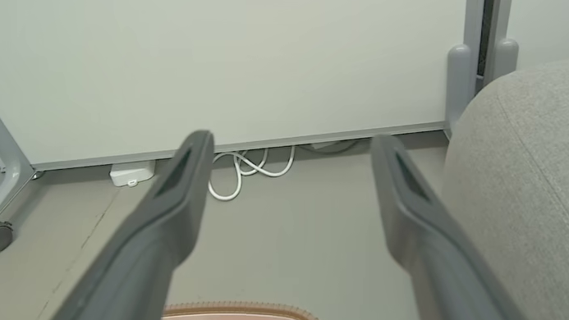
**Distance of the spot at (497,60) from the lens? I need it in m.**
0.700

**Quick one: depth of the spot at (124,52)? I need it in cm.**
73.8

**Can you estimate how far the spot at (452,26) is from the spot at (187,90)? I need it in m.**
0.504

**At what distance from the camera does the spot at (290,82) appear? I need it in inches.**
29.9

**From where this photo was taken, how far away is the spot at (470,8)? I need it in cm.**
64.9

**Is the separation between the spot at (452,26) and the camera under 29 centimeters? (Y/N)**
N

